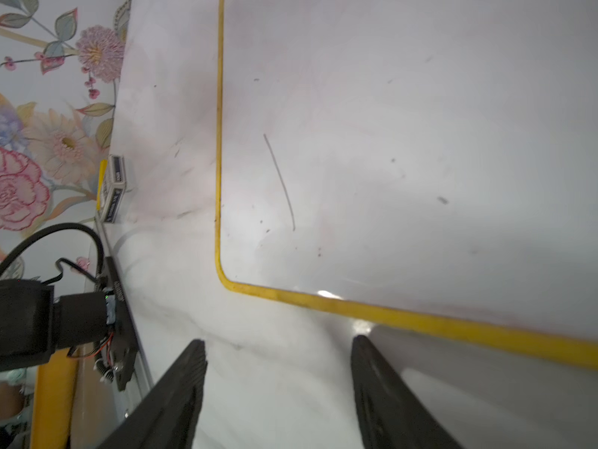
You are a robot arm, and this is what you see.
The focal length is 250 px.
- farther from lens, pixel <567, 235> or pixel <373, 211>: Pixel <373, 211>.
- pixel <327, 117> z-depth: 5 inches.
- est. distance pixel <54, 91> to pixel <426, 242>: 26 inches.
- camera-to-pixel <526, 233> distance: 3 inches.
- est. distance pixel <526, 233> to pixel <327, 117>: 3 inches.
